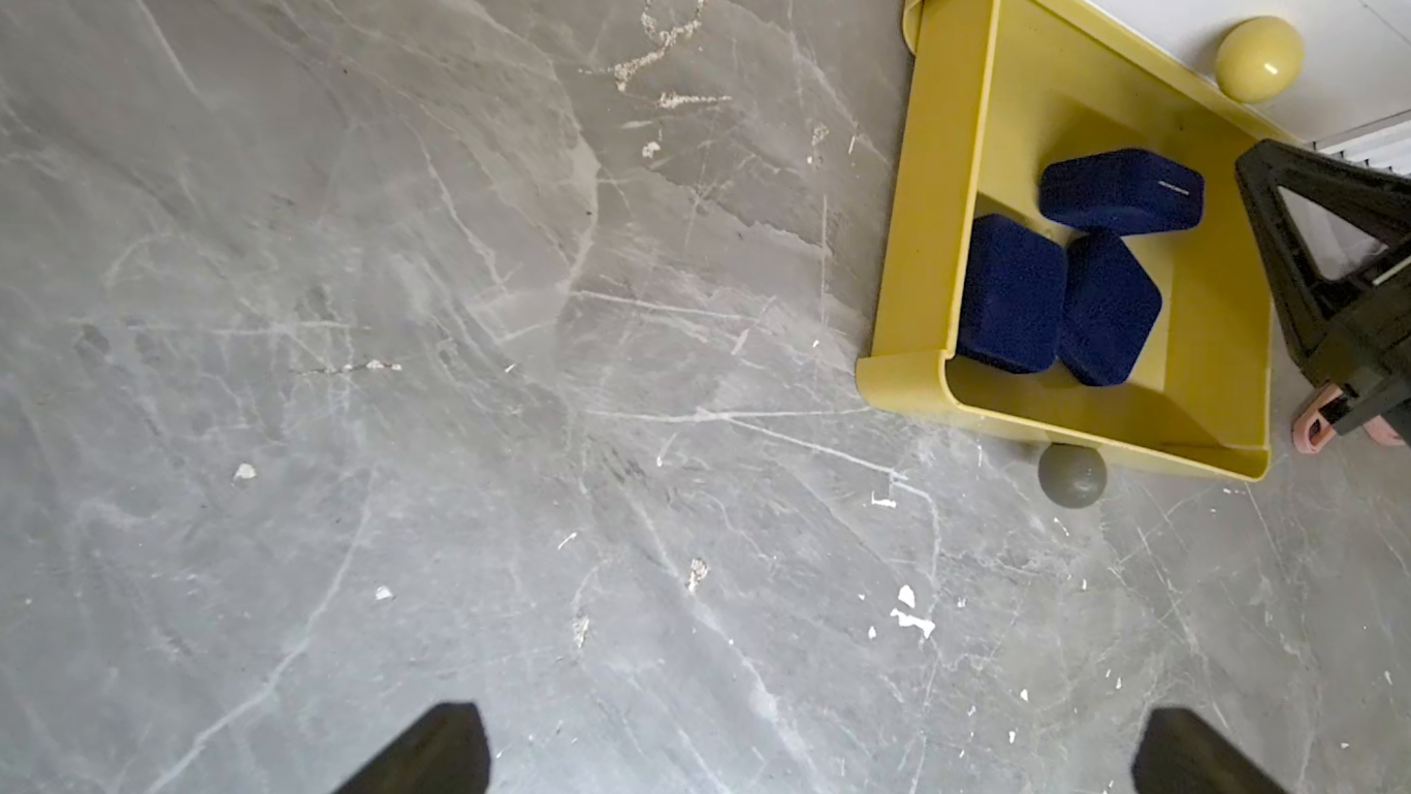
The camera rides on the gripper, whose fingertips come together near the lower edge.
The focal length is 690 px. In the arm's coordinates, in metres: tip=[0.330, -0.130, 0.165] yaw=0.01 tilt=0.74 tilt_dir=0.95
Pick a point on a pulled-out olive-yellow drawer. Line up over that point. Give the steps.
Pulled-out olive-yellow drawer: at (923, 268)
Where the gripper would land: (578, 561)
Offset right in the image ~ 0.119 m
Offset up in the image ~ 0.100 m
Image right, in the arm's axes = (cos(yaw), sin(yaw)) = (cos(0.01), sin(0.01)) = (1.000, 0.010)
Image up, in the arm's axes = (-sin(yaw), cos(yaw)) = (-0.010, 1.000)
Move = offset right * image right + offset up * image up = 0.119 * (1.000, 0.010) + 0.100 * (-0.010, 1.000) = (0.118, 0.101) m
Target = tip + move = (0.330, -0.130) + (0.118, 0.101) = (0.448, -0.029) m
Length of the move = sqrt(0.118**2 + 0.101**2) = 0.155 m
Lined up to begin with (within 0.02 m)? 0.155 >= 0.02, so no
